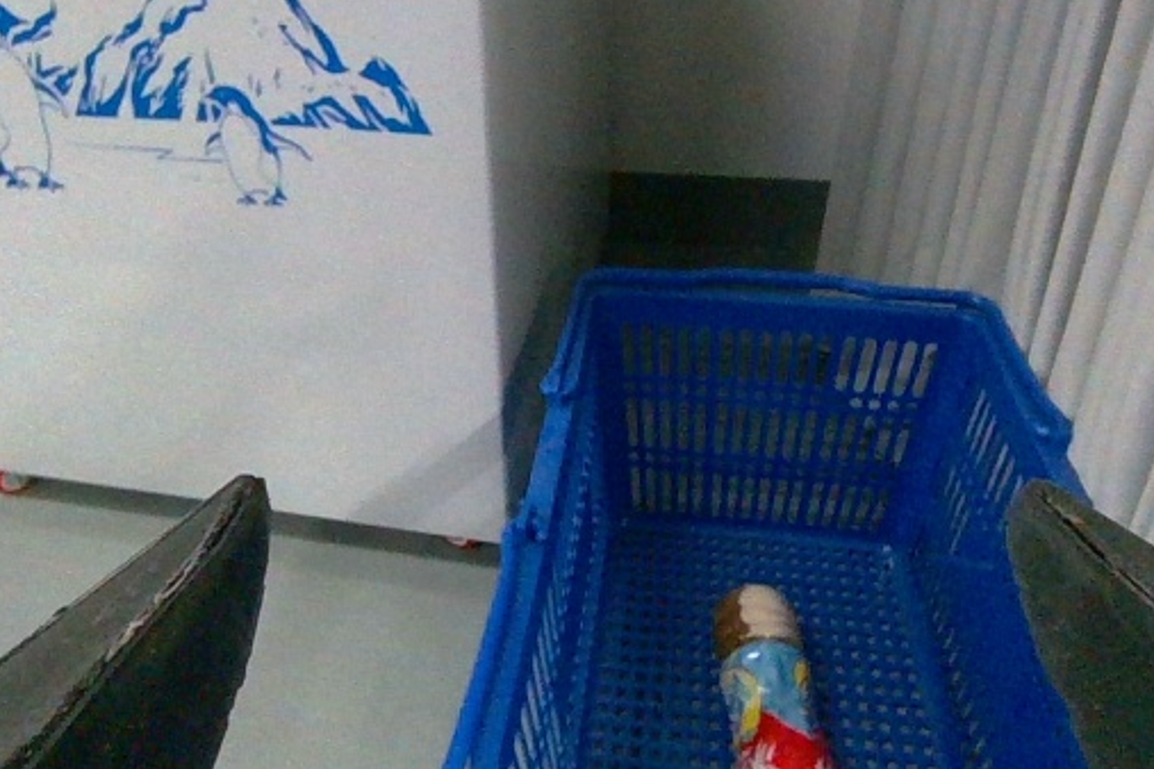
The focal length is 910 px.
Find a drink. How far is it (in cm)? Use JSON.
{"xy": [768, 742], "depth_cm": 57.5}
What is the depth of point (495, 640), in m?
0.42
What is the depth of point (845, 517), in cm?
76.0
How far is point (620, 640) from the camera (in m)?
0.69
